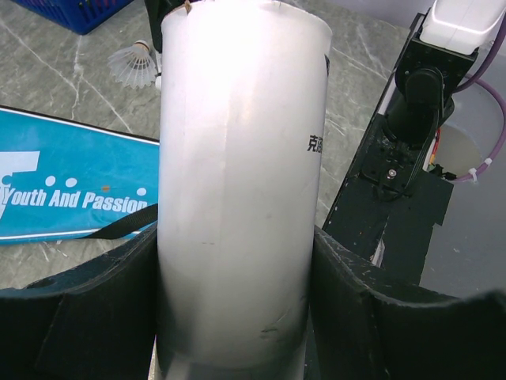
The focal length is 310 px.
> Keeping the shuttlecock visible while masking the white cylindrical tube, from which side of the image should a card slide in: right or left?
[a] left [b] right
b
> Going sideways from the right border of the picture to the shuttlecock, would the path cross the white cylindrical tube's horizontal position?
[a] yes [b] no
a
> Moving at the same steady speed straight from the camera, which could the gripper reach first, the shuttlecock or the white cylindrical tube?
[a] the white cylindrical tube [b] the shuttlecock
a
> If the camera's view of one object were obstructed by the other after lining them up, which would be getting obstructed, the shuttlecock or the white cylindrical tube?
[a] the white cylindrical tube [b] the shuttlecock
b
